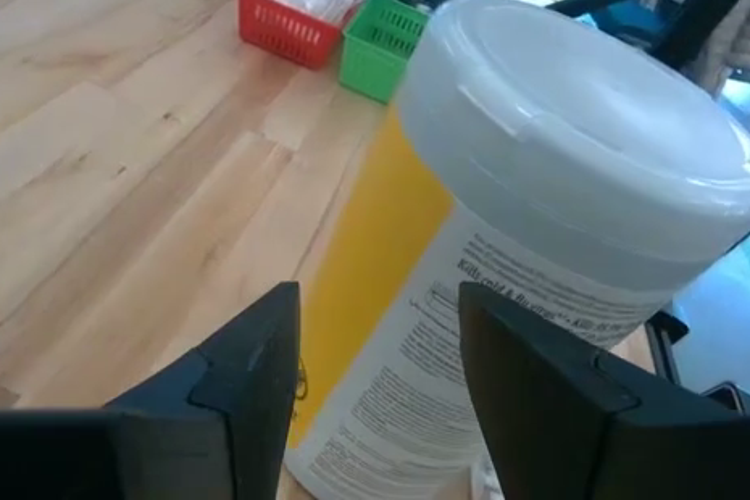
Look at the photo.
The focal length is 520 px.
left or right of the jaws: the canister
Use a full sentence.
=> Measured against the claw, the canister lies right.
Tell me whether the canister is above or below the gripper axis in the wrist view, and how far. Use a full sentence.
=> Relative to where the jaws point in the wrist view, the canister is 1.0 cm up.
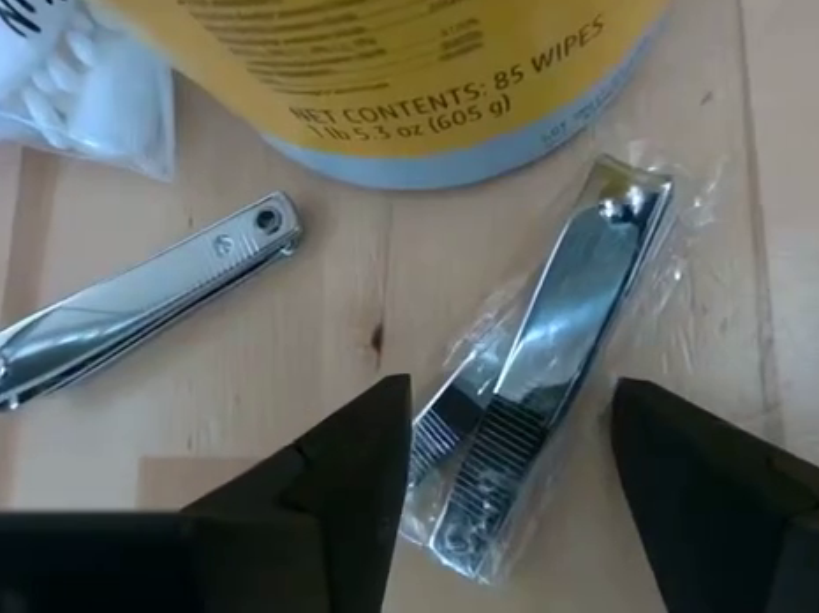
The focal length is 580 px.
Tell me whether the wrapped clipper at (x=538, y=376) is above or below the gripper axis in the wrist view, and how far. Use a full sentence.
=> Relative to where the jaws point in the wrist view, the wrapped clipper at (x=538, y=376) is 0.9 cm up.
